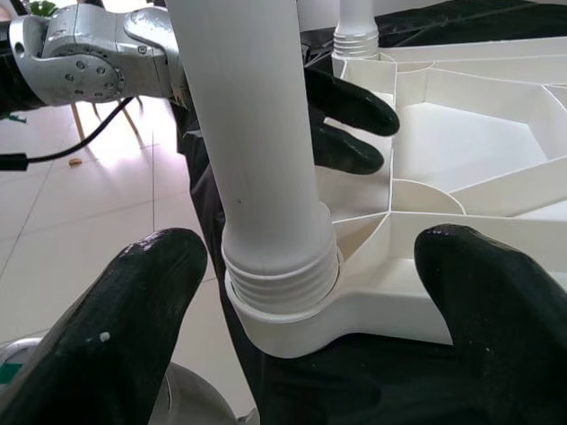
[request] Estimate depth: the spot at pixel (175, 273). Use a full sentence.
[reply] The spot at pixel (175, 273) lies at roughly 82 millimeters from the camera.
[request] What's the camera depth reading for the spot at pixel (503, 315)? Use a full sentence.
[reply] The camera is separated from the spot at pixel (503, 315) by 69 millimeters.
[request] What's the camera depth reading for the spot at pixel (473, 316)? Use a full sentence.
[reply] The depth of the spot at pixel (473, 316) is 77 millimeters.
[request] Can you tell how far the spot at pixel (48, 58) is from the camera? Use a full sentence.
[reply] The distance from the camera to the spot at pixel (48, 58) comes out to 235 millimeters.
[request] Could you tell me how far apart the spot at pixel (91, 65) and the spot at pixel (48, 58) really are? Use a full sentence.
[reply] The distance of the spot at pixel (91, 65) from the spot at pixel (48, 58) is about 28 millimeters.
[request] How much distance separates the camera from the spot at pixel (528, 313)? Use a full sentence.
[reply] The distance from the camera to the spot at pixel (528, 313) is 63 millimeters.
